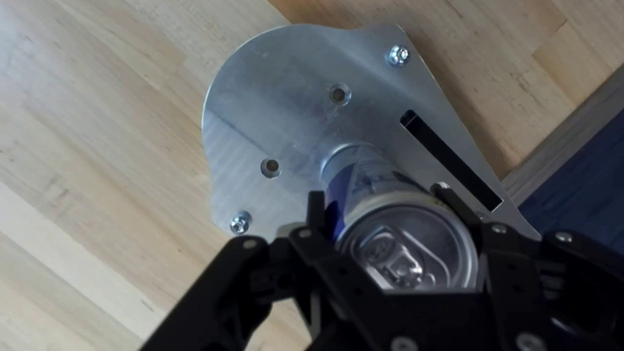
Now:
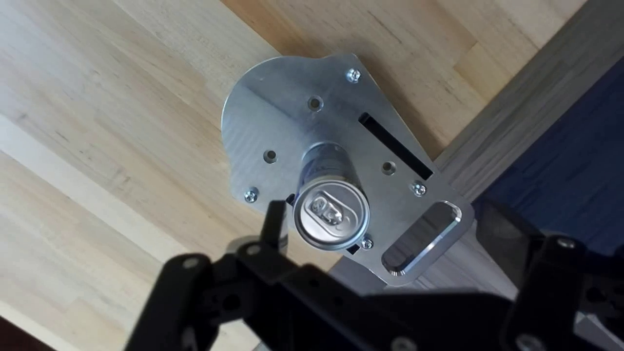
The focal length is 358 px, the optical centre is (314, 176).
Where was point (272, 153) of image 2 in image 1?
[273, 163]
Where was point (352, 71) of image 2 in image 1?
[396, 49]
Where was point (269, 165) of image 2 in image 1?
[269, 180]
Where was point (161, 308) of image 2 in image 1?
on the gripper
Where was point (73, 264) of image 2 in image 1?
out of view
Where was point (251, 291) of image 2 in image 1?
on the gripper
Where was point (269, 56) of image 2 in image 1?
[277, 25]
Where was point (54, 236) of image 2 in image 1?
out of view
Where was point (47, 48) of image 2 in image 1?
out of view
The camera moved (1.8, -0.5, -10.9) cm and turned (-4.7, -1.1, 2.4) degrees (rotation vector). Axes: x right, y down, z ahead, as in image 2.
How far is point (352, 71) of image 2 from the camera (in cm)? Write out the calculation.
In image 1: (396, 49)
Lens distortion: small
With the camera's turn undone = (396, 49) rotated by (4.7, 1.1, -2.4) degrees = (400, 11)
Disparity in y = 11 - 71 = -60 px
Pixels from centre = 11 - 176 = -165 px
Depth = (focal length × move down - pixels from centre × move ahead) / disparity = (358 × (-0.5) - (-165) × (-10.9)) / (-60) = (-179 - 1798.5) / (-60) = -1977.5 / (-60) = 33.0 cm
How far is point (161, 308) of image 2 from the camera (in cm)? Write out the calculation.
In image 1: it moves with the camera, so can't triangulate
Depth ≈ 9.0 cm
